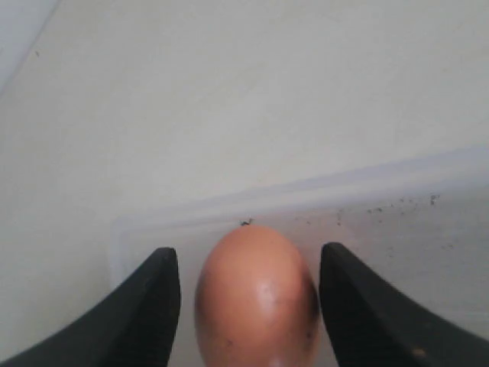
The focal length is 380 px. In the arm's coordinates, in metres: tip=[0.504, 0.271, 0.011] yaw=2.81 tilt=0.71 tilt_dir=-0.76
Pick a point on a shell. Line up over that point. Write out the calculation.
Shell: pixel (255, 306)
Going straight down, the gripper lands at: (248, 274)
Offset right in the picture ≈ 0.012 m
Offset up in the picture ≈ -0.003 m
Picture right, in the arm's axes = (cos(yaw), sin(yaw)) = (cos(2.81), sin(2.81)) = (-0.946, 0.326)
Picture up, in the arm's axes = (-sin(yaw), cos(yaw)) = (-0.326, -0.946)
Move = offset right · picture right + offset up · picture up = 0.012 · (-0.946, 0.326) + (-0.003) · (-0.326, -0.946) = (-0.010, 0.007) m
New position = tip + move = (0.504, 0.271) + (-0.010, 0.007) = (0.494, 0.278) m
Distance to move = √((-0.010)² + 0.007²) = 0.012 m
Lined up before moving (within 0.02 m)? 0.012 < 0.02, so yes
